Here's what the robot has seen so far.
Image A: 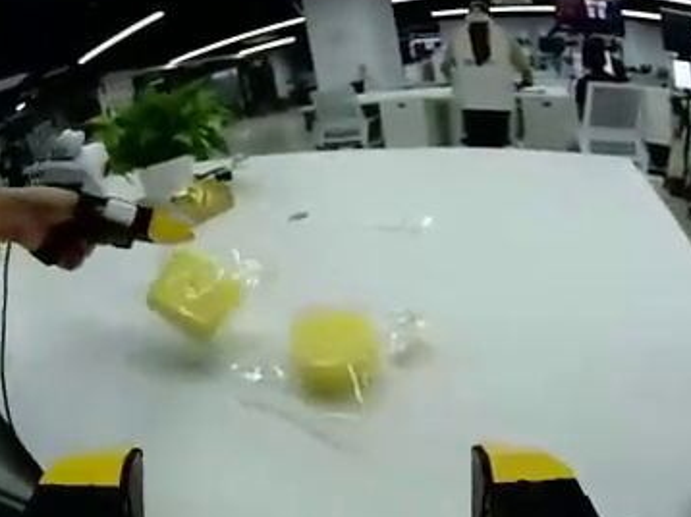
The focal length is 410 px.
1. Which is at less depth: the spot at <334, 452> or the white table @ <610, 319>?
the spot at <334, 452>
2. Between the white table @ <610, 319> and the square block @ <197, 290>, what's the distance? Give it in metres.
about 0.442 meters
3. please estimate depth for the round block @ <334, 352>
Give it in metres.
about 0.338 meters
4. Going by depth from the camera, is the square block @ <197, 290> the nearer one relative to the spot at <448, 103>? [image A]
yep
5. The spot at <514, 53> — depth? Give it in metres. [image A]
about 2.454 meters
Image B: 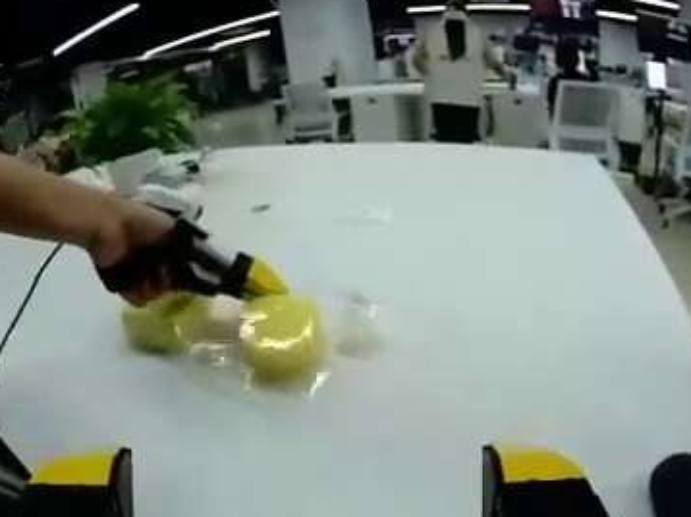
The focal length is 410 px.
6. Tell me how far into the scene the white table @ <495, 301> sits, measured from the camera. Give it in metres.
about 0.435 meters
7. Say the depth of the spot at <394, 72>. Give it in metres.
about 5.740 meters
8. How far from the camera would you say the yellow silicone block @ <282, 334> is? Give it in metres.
about 0.358 meters
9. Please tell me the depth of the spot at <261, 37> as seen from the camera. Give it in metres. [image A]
about 5.288 meters
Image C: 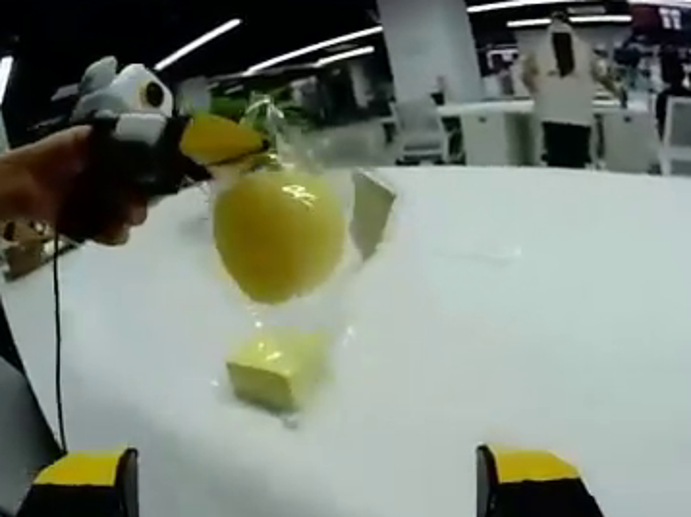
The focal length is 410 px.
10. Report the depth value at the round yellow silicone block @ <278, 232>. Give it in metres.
about 0.201 meters
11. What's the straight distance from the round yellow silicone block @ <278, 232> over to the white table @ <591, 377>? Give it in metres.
about 0.320 meters
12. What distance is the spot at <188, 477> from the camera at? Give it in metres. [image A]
about 0.270 meters
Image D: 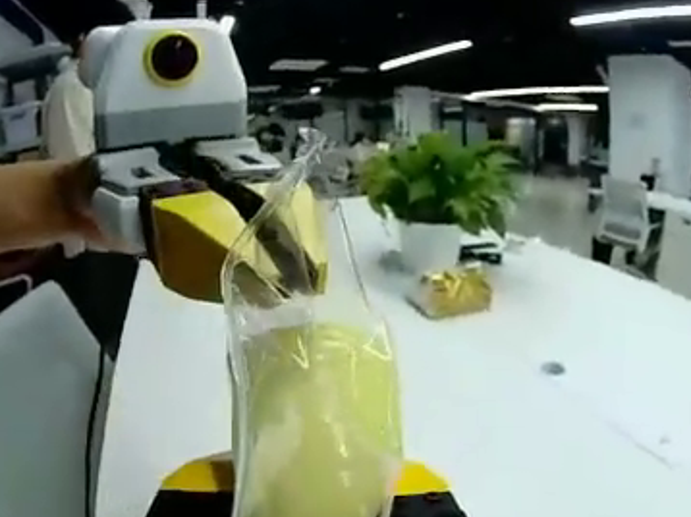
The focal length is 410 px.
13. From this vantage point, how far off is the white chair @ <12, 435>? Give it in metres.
about 0.277 meters
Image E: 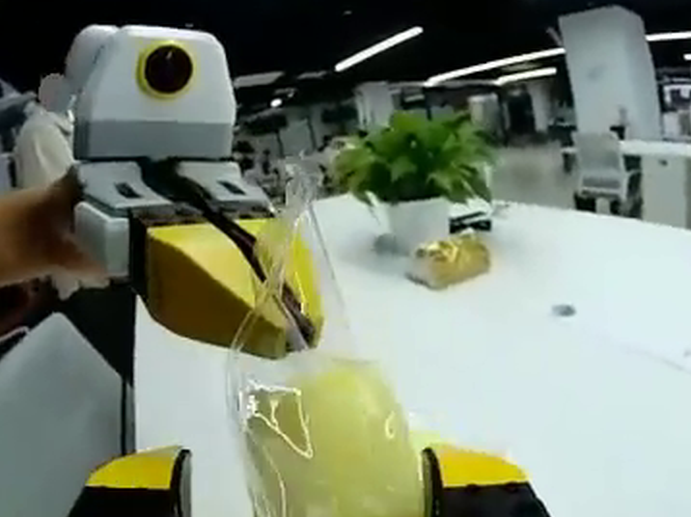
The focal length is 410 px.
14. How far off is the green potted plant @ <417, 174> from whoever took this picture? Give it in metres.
about 0.865 meters
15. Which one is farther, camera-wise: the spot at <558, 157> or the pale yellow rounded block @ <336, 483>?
the spot at <558, 157>
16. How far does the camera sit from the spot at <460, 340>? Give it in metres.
about 0.552 meters
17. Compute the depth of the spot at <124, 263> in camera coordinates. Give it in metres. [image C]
about 0.978 meters
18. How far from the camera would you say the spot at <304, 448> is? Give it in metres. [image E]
about 0.080 meters
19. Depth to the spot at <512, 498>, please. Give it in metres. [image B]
about 0.075 meters
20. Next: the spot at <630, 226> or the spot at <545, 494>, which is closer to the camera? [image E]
the spot at <545, 494>
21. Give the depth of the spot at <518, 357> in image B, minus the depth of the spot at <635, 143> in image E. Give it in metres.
-2.327 meters
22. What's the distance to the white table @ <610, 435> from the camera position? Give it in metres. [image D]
about 0.388 meters
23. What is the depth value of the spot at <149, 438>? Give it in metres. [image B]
about 0.297 meters
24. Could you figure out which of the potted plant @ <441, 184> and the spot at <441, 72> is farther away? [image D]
the spot at <441, 72>
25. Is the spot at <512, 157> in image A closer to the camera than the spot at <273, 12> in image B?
yep
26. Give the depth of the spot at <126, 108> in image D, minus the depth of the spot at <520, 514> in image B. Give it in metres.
0.091 meters
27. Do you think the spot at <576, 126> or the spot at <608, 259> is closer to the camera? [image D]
the spot at <608, 259>
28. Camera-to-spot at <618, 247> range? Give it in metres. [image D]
about 3.118 meters
